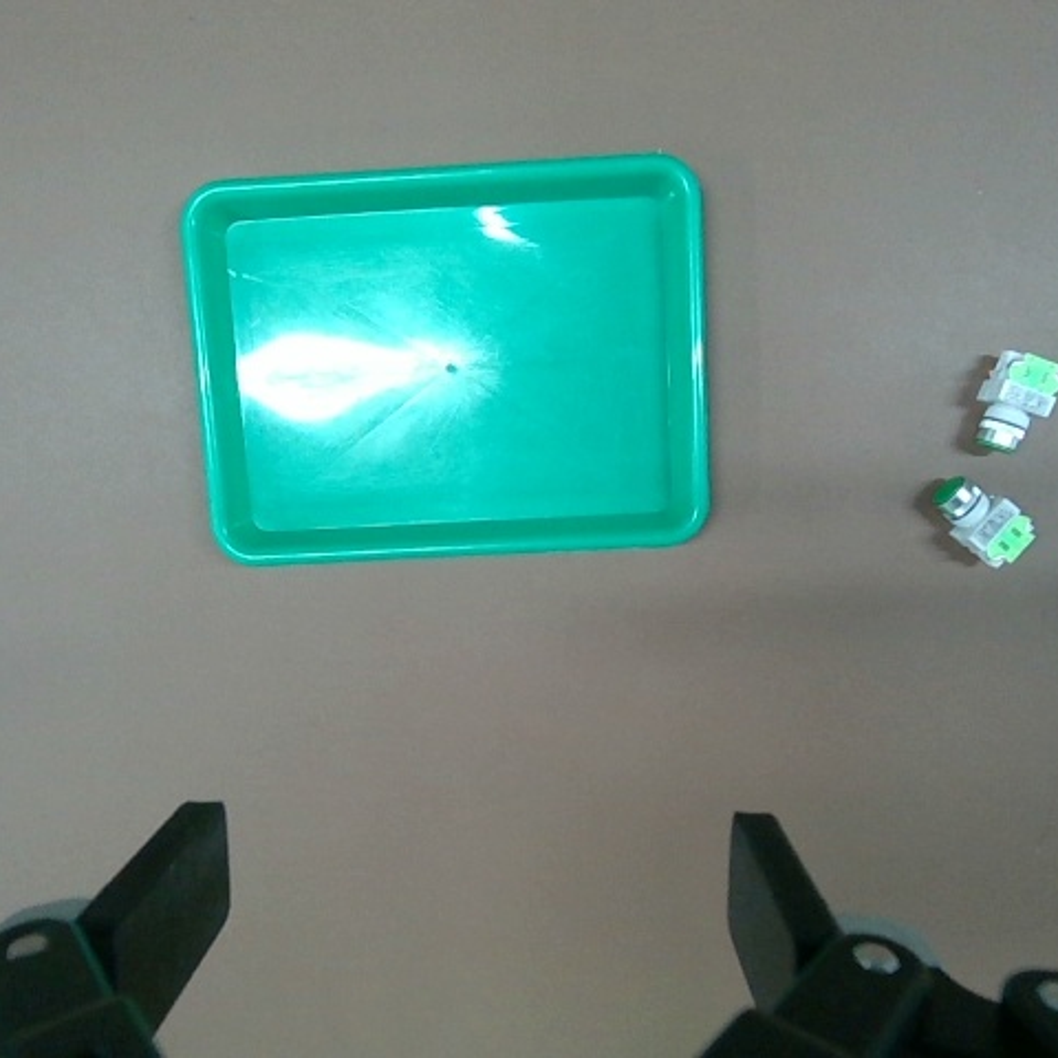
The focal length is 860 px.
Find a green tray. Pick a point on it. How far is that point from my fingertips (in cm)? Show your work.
Where the fingertips would meet: at (480, 861), depth ≈ 16.4 cm
Green tray: at (549, 422), depth ≈ 58.9 cm
Ahead = object depth - fingertip depth = 58.9 - 16.4 = 42.5 cm
Right of the fingertips ≈ 2.1 cm
Down from the fingertips ≈ -14.2 cm
Total distance = sqrt(ahead^2 + right^2 + down^2) = sqrt(42.5^2 + 2.1^2 + (-14.2)^2) = 44.9 cm
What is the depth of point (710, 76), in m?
0.56
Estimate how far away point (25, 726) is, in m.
0.63
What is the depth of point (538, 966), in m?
0.65
